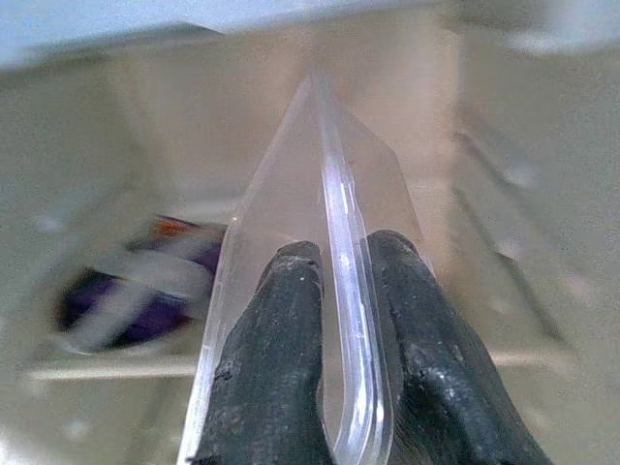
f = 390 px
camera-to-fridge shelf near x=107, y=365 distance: 28.3 cm
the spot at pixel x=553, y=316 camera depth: 27.6 cm
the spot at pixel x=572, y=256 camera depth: 25.0 cm
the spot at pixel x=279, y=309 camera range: 6.6 cm
